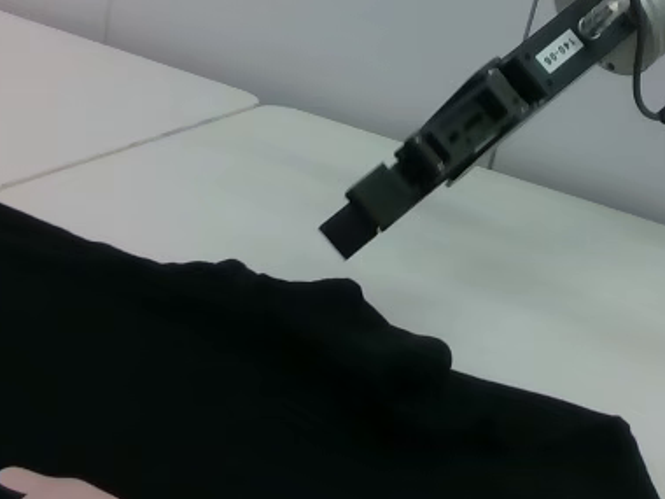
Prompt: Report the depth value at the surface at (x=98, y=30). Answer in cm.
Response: 98.9 cm

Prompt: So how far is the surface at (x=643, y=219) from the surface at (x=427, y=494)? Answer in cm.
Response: 51.6 cm

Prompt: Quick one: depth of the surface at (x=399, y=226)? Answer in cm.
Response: 70.9 cm

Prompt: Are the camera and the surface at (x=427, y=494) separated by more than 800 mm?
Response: nope

